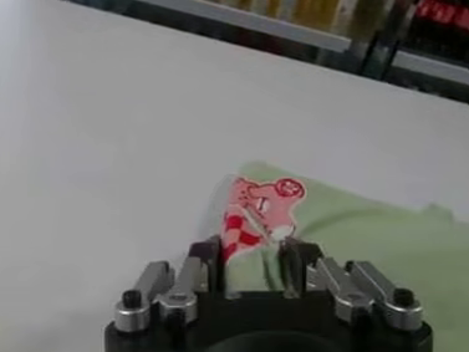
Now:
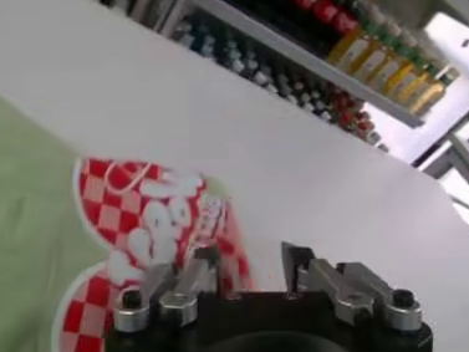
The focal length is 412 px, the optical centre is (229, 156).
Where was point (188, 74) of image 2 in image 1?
[468, 122]
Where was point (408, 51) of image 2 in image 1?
out of view
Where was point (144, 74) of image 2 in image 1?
[445, 130]
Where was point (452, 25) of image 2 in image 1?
out of view
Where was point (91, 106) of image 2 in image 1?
[442, 163]
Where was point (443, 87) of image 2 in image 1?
out of view
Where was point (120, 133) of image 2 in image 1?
out of view
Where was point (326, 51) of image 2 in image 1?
out of view
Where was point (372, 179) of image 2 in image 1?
out of view
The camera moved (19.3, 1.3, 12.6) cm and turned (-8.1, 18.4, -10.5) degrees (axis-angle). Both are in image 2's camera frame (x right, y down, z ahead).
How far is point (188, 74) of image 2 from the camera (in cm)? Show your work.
Same point in image 1: (468, 122)
Lens distortion: small
With the camera's turn undone = (468, 122) rotated by (8.1, -18.4, 10.5) degrees = (324, 98)
Disparity in x = 324 - 188 = 136 px
Pixels from centre = 324 - 229 = 95 px
Depth = (focal length * move right - pixels from centre * move ahead) / disparity = (412 * 19.3 - 95 * 12.6) / 136 = (7951.6 - 1197) / 136 = 6754.6 / 136 = 49.7 cm
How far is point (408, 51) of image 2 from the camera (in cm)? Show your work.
Same point in image 1: out of view, so can't triangulate
Depth by eye: about 124.1 cm
